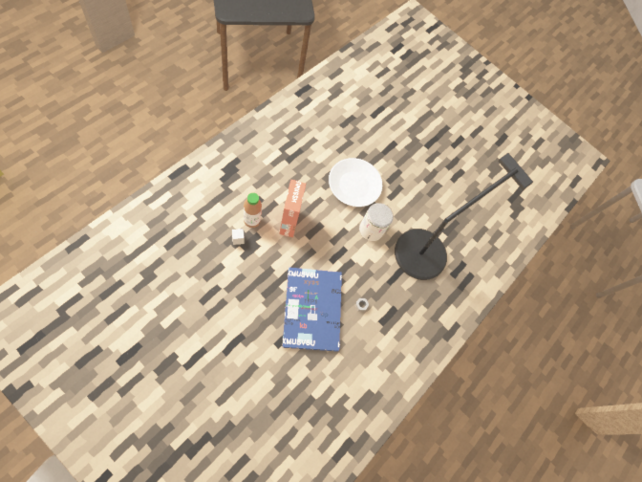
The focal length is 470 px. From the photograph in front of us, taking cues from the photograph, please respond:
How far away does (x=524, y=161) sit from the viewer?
159.3 centimetres

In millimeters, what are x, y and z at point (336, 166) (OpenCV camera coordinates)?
(49, -226, 1445)

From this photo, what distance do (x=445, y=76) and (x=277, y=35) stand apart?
4.302ft

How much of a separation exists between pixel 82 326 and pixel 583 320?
2.166 m

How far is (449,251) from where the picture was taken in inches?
55.79

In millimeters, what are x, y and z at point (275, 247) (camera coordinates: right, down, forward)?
(-127, 18, 1338)

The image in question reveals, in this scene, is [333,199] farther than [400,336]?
Yes

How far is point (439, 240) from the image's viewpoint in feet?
4.614

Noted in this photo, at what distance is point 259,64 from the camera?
8.386ft

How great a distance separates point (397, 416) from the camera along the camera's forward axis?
3.979 feet

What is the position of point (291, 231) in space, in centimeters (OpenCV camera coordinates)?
(-8.1, -2.5, 132.2)

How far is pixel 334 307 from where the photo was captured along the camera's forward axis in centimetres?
128.2

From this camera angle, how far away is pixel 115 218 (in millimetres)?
1300

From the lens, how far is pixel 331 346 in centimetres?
124.0

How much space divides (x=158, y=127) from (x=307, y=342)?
154.8 centimetres

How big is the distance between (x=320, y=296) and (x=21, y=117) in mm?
1823

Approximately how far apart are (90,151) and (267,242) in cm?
133.2

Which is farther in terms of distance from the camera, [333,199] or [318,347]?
[333,199]

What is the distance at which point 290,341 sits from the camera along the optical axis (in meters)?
1.229

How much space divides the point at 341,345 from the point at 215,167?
2.075ft
